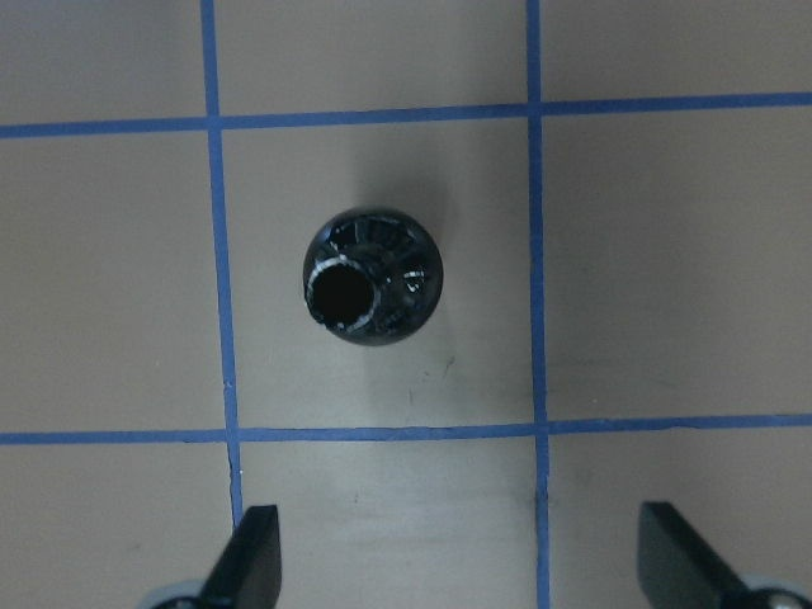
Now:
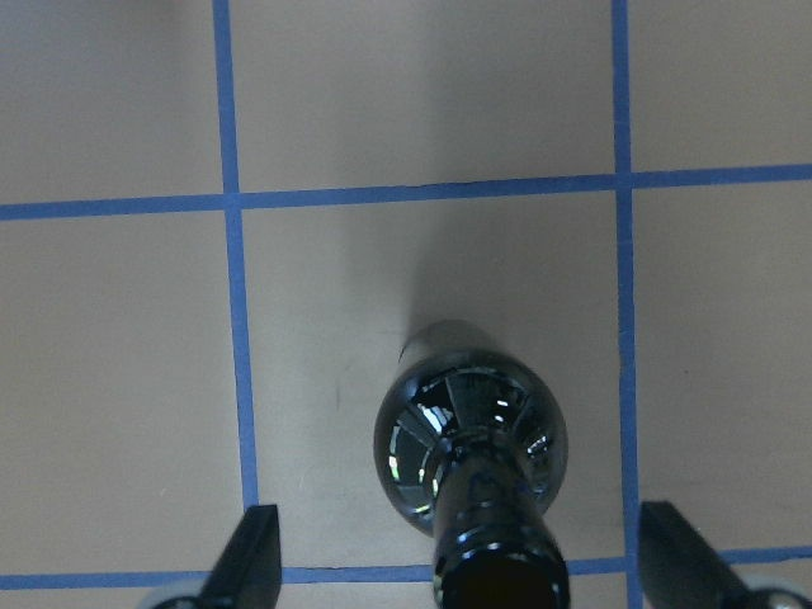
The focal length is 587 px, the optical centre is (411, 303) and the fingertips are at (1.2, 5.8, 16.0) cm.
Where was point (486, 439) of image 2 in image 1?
[375, 254]
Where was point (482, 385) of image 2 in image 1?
[384, 228]
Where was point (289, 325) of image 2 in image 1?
[262, 225]
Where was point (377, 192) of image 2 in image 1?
[332, 116]
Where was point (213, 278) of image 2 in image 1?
[198, 186]
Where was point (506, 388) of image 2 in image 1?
[402, 234]
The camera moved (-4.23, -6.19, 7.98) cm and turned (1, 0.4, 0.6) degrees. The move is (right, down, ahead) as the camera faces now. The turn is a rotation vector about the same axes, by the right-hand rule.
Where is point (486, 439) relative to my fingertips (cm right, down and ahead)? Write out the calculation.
Match in image 1: (375, 254)
Lens distortion: small
Without the rotation = (375, 254) rotated by (-1, -0.4, -0.6) degrees = (370, 265)
Disparity in y = 265 - 439 = -174 px
Pixels from centre = 265 - 303 = -38 px
Depth = (focal length × move down - pixels from centre × move ahead) / disparity = (587 × (-6.19) - (-38) × 7.98) / (-174) = (-3633.53 - (-303.24)) / (-174) = -3330.29 / (-174) = 19.1 cm
Right of the camera = (x - centre x) × depth / focal length = (486 - 411) × 19.1 / 587 = 2.4 cm
Down from the camera = (y - centre y) × depth / focal length = (439 - 303) × 19.1 / 587 = 4.4 cm
Offset = (right, down, depth) - fingertips = (2.4, 4.4, 19.1) - (1.2, 5.8, 16.0) = (1.2, -1.4, 3.1) cm
Would closing now pinch that exact spot? no
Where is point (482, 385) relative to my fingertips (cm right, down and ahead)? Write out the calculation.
Match in image 1: (384, 228)
Lens distortion: small
Without the rotation = (384, 228) rotated by (-1, -0.4, -0.6) degrees = (379, 239)
Disparity in y = 239 - 385 = -146 px
Pixels from centre = 239 - 303 = -64 px
Depth = (focal length × move down - pixels from centre × move ahead) / disparity = (587 × (-6.19) - (-64) × 7.98) / (-146) = (-3633.53 - (-510.72)) / (-146) = -3122.81 / (-146) = 21.4 cm
Right of the camera = (x - centre x) × depth / focal length = (482 - 411) × 21.4 / 587 = 2.6 cm
Down from the camera = (y - centre y) × depth / focal length = (385 - 303) × 21.4 / 587 = 3.0 cm
Offset = (right, down, depth) - fingertips = (2.6, 3.0, 21.4) - (1.2, 5.8, 16.0) = (1.4, -2.8, 5.4) cm
Would closing now pinch that exact spot? no
